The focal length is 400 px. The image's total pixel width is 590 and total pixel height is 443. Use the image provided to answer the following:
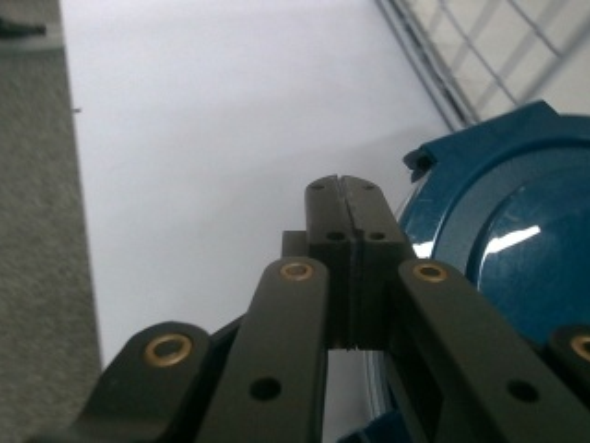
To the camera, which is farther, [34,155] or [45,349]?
[34,155]

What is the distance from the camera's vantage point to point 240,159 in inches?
6.86

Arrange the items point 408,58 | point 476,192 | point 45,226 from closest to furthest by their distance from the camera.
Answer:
point 476,192
point 408,58
point 45,226

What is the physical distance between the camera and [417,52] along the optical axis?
208 mm

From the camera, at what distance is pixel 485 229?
4.51 inches

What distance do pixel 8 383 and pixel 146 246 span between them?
60.5cm

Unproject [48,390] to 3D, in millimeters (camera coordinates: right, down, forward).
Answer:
(-357, 245, 591)

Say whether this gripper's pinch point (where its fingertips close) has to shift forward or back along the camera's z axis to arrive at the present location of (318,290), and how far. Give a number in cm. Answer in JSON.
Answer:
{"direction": "back", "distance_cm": 4.0}

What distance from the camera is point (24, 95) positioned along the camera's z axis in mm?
809

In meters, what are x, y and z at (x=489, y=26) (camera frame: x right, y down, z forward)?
(0.112, -0.112, 0.222)

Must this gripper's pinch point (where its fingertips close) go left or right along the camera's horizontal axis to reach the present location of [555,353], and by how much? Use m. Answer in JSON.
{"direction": "right", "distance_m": 0.023}

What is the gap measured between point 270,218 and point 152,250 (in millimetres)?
47

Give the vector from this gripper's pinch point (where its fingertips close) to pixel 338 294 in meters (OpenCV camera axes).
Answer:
(-0.006, 0.009, -0.027)

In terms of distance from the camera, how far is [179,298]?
0.146 metres

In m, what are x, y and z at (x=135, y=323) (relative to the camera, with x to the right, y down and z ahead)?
(-0.055, 0.036, 0.141)

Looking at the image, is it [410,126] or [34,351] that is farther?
[34,351]

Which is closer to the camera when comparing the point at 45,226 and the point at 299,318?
the point at 299,318

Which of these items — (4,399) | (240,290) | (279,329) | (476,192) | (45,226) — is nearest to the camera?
(279,329)

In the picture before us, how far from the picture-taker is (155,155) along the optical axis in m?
0.170

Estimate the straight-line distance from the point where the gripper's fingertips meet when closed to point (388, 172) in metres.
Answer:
0.081

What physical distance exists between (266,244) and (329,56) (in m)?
0.112

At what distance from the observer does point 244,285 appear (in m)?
0.152

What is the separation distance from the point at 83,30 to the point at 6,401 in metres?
0.601

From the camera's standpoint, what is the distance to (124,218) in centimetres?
15.7

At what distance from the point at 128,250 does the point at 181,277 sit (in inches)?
0.91

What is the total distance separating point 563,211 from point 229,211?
0.117m

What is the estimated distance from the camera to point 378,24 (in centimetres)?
22.5
